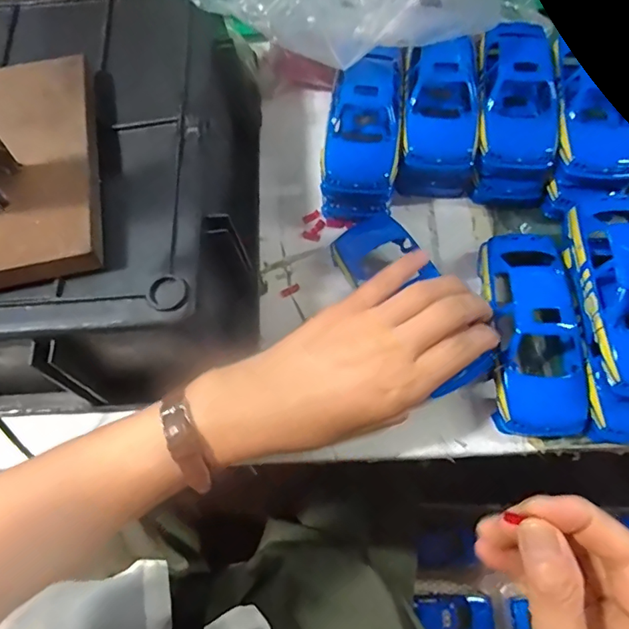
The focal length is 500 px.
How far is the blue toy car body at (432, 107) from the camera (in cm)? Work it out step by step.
Edges: (447, 40), (433, 198)
Physical size: about 11.4 cm
Apparent size = sqrt((447 - 433)^2 + (198 - 40)^2) = 159 px
Depth = focal length * physical size / apparent size = 500 * 11.4 / 159 = 35.8 cm
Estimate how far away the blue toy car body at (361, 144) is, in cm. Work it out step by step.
Edges: (373, 49), (361, 220)
Physical size: about 12.1 cm
Apparent size = sqrt((373 - 361)^2 + (220 - 49)^2) = 171 px
Depth = focal length * physical size / apparent size = 500 * 12.1 / 171 = 35.4 cm
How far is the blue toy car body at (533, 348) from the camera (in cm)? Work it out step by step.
Edges: (524, 233), (543, 438)
Physical size: about 12.7 cm
Apparent size = sqrt((543 - 524)^2 + (438 - 233)^2) = 206 px
Depth = focal length * physical size / apparent size = 500 * 12.7 / 206 = 30.8 cm
